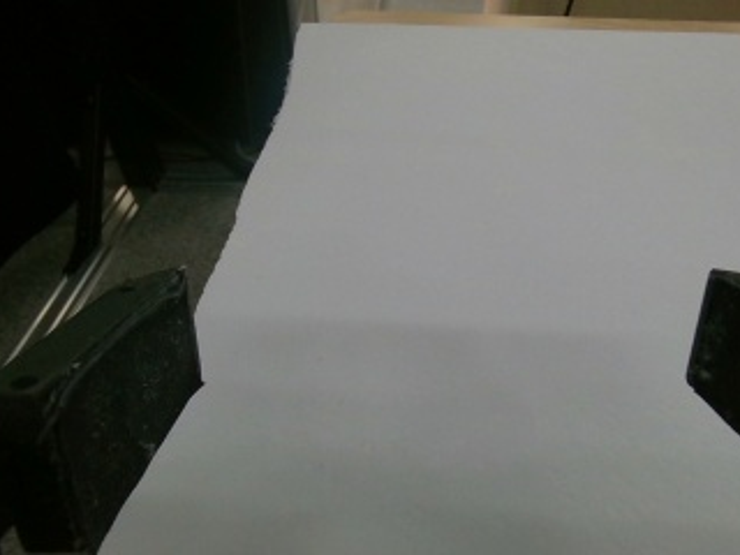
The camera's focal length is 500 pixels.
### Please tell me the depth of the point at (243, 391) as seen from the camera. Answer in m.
0.159

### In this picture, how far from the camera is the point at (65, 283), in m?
1.217

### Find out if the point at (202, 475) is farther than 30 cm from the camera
no

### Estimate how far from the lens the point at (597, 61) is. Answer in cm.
33.7

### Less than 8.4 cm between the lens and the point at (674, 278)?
no

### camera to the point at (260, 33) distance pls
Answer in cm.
127.1

